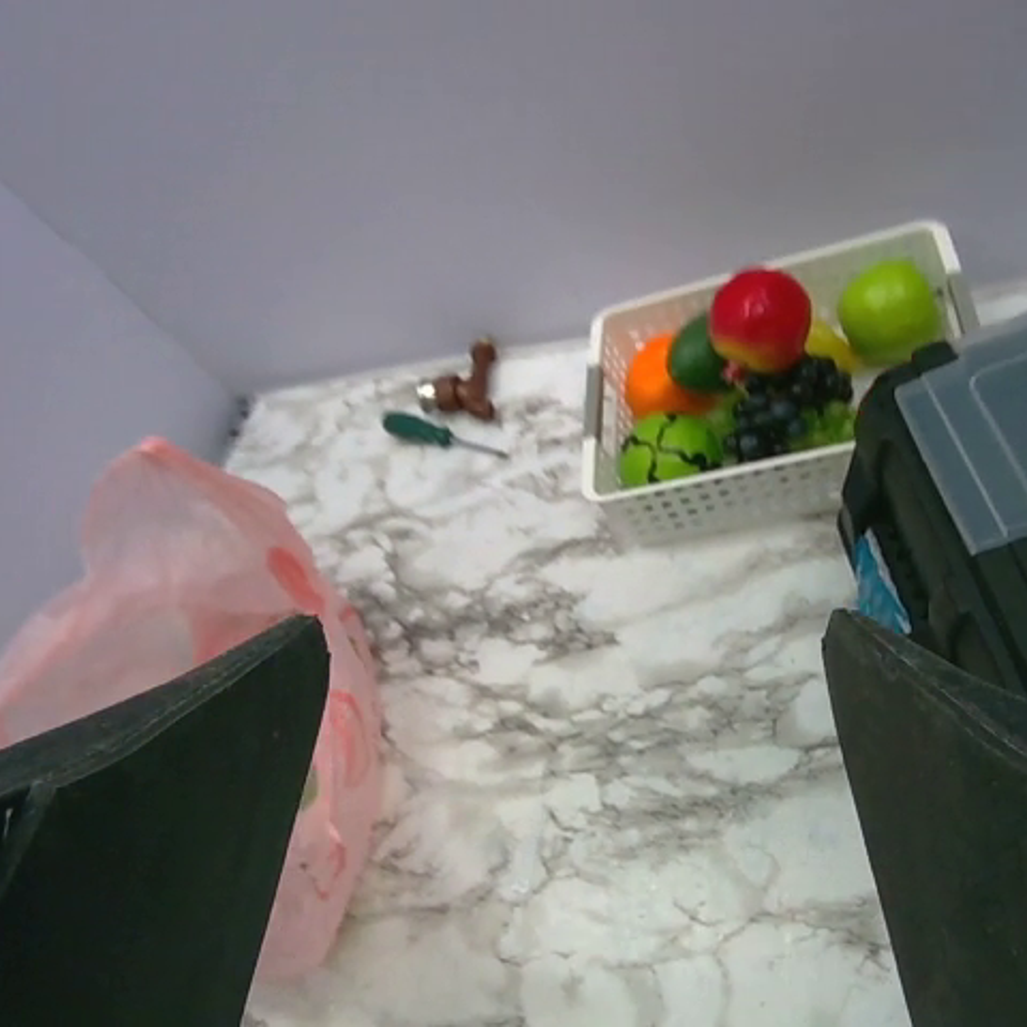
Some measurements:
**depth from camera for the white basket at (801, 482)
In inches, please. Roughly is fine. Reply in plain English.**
The depth of the white basket at (801, 482) is 24 in.

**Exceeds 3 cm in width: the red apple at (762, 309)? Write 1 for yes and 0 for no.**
1

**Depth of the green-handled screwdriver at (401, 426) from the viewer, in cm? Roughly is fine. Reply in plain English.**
The distance from the camera to the green-handled screwdriver at (401, 426) is 86 cm.

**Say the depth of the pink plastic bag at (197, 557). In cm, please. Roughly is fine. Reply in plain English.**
The pink plastic bag at (197, 557) lies at roughly 60 cm from the camera.

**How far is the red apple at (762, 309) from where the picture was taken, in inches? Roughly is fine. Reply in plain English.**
Seen from the camera, the red apple at (762, 309) lies at a depth of 23 in.

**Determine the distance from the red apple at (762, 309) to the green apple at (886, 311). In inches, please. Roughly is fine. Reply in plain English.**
Measured point to point, the red apple at (762, 309) and the green apple at (886, 311) are 5 in apart.

